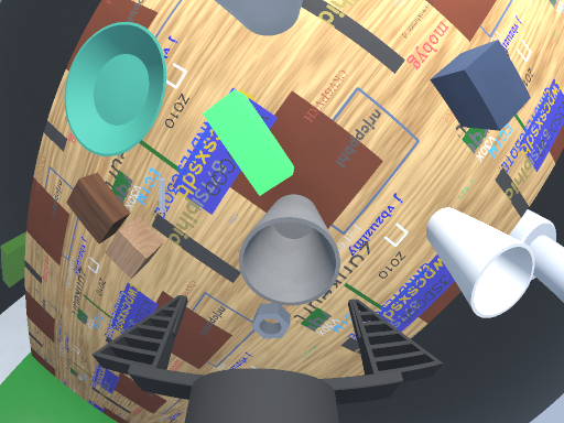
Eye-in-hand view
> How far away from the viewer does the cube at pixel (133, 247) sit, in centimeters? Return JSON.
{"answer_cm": 24.4}
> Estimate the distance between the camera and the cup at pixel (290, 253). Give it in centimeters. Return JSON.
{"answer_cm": 24.4}
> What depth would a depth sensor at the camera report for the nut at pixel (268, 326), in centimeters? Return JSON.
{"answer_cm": 30.4}
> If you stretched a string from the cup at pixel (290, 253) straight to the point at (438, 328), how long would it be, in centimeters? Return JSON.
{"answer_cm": 133.7}
